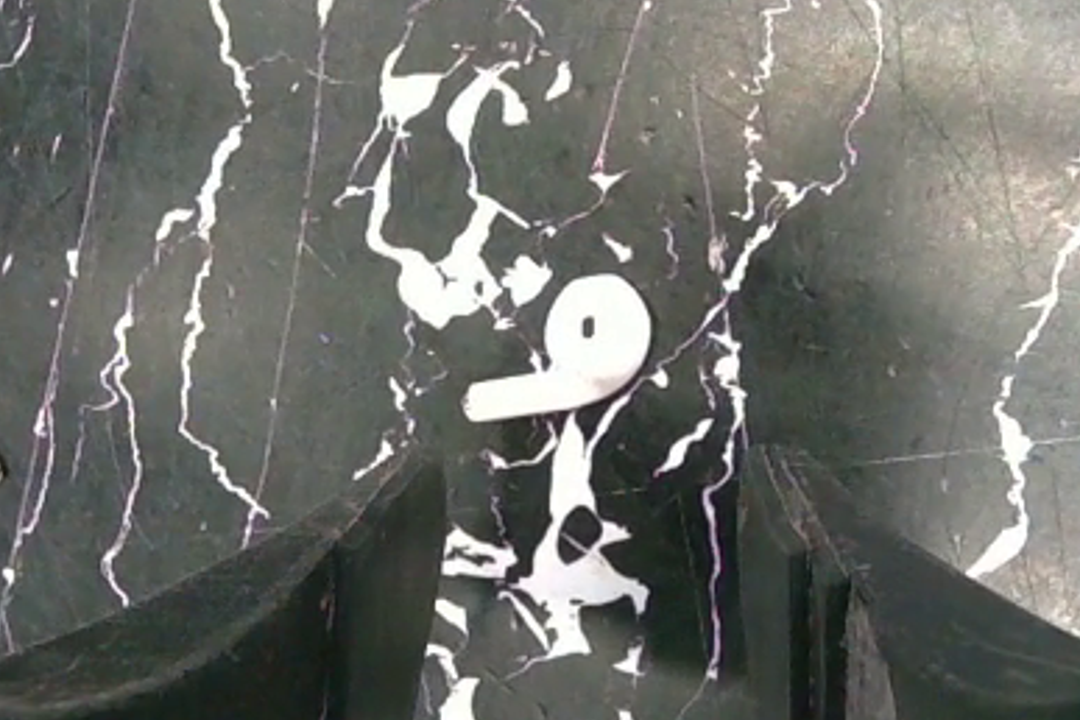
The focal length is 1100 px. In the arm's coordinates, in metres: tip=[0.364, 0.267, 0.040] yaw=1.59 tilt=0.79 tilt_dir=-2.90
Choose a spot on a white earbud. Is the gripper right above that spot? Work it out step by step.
White earbud: at (601, 325)
Where the gripper would land: (626, 432)
Offset right in the picture: about -0.003 m
Offset up in the picture: about 0.018 m
Picture right, in the arm's axes = (cos(yaw), sin(yaw)) = (cos(1.59), sin(1.59)) = (-0.019, 1.000)
Picture up, in the arm's axes = (-sin(yaw), cos(yaw)) = (-1.000, -0.019)
Move = offset right * picture right + offset up * picture up = -0.003 * (-0.019, 1.000) + 0.018 * (-1.000, -0.019) = (-0.018, -0.003) m
Target = tip + move = (0.364, 0.267) + (-0.018, -0.003) = (0.346, 0.264) m
Distance to move = sqrt((-0.018)^2 + (-0.003)^2) = 0.018 m
Lined up (within 0.02 m)? 0.018 < 0.02, so yes
